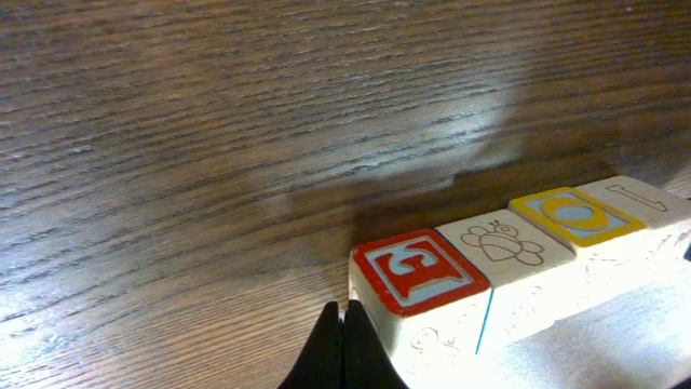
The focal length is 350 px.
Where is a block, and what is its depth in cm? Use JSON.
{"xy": [526, 264], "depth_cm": 9.7}
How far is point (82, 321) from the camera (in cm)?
8.6
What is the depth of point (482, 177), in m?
0.114
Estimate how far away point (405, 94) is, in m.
0.091
